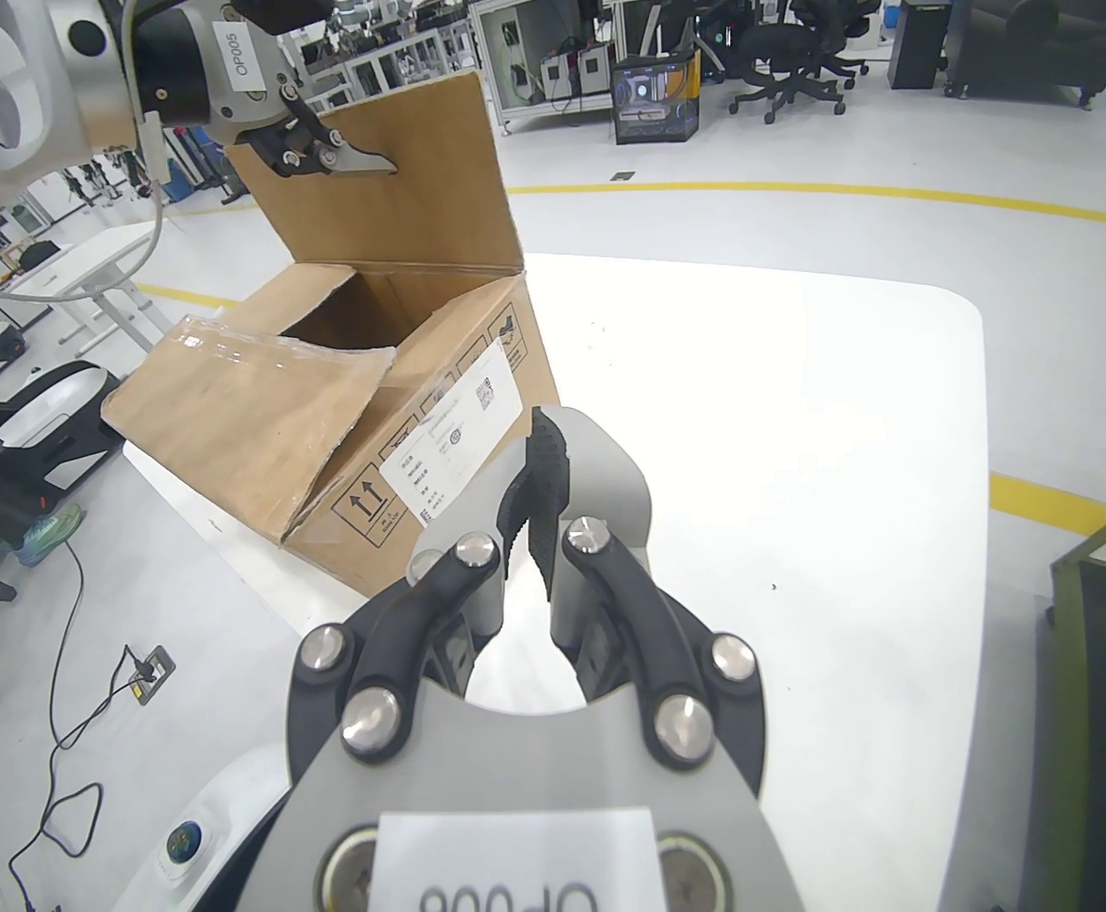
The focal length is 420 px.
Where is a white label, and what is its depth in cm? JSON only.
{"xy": [457, 433], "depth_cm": 28.8}
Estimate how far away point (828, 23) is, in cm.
201.7
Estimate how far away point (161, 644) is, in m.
1.093
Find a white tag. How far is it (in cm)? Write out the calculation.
Pixel: (239, 61)
Opposite edges: (228, 22), (250, 93)
Size in pixels = sqrt((250 - 228)^2 + (93 - 22)^2) = 74 px
Real size: about 3.9 cm
Distance from the camera = focal length * real size / size in pixels = 420 * 3.9 / 74 = 22.1 cm
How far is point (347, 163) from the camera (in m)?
0.273
